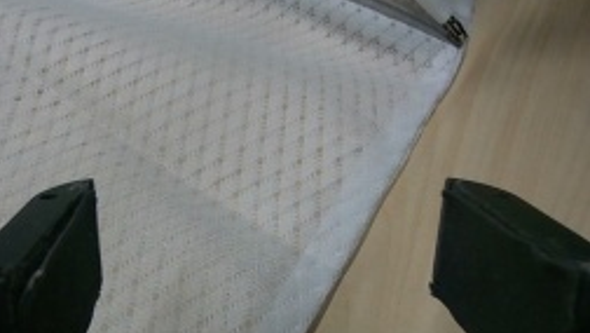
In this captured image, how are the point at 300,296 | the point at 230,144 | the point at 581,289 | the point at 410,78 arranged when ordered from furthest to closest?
the point at 410,78 > the point at 230,144 > the point at 300,296 > the point at 581,289

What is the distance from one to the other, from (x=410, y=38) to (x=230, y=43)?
0.071 metres

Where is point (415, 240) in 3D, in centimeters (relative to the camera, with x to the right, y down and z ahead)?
(3.5, 2.2, 15.6)

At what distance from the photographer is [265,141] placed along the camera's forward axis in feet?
0.553

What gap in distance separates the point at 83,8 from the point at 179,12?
1.50 inches

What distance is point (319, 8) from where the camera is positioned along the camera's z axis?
213 millimetres

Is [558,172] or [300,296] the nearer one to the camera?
[300,296]

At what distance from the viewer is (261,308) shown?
13.6 cm

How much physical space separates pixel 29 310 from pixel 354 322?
9.4cm

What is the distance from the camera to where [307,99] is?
7.17 inches

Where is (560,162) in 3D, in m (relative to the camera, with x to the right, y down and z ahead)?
(0.088, -0.001, 0.182)

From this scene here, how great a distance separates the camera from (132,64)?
0.179 meters

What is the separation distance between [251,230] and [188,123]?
4.5 centimetres

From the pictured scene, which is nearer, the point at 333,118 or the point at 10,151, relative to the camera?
the point at 10,151

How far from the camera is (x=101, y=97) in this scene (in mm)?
168

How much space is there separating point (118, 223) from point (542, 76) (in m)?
0.167

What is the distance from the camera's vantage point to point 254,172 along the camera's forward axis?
161mm

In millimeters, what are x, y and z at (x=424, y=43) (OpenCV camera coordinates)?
(49, -48, 206)

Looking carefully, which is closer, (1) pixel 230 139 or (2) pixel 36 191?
(2) pixel 36 191

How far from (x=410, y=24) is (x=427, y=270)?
0.105 metres

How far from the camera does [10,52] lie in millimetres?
171

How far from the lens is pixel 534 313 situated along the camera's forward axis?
0.250ft

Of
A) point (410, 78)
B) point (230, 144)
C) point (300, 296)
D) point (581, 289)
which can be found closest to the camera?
point (581, 289)
